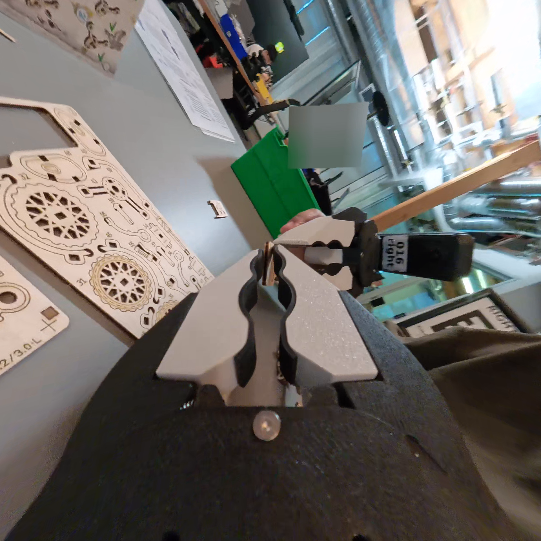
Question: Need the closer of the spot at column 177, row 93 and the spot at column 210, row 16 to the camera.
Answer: The spot at column 177, row 93

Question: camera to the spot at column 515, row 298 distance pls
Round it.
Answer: 8 feet

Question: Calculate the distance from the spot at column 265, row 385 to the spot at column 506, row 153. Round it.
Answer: 11 feet

